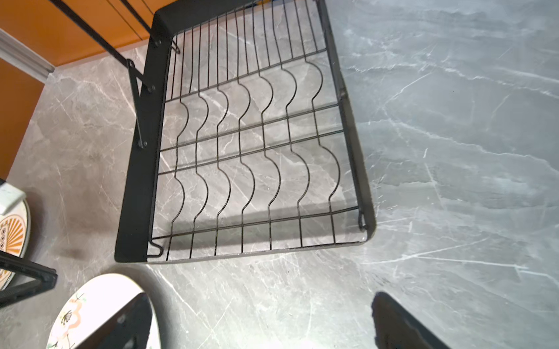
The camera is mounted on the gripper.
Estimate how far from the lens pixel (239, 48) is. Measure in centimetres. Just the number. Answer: 40.0
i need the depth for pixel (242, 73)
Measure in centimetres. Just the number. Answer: 37.9
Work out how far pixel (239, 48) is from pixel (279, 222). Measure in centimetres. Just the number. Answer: 30.0
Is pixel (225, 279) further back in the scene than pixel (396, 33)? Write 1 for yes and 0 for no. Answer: 0
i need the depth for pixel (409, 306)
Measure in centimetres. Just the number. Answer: 23.4
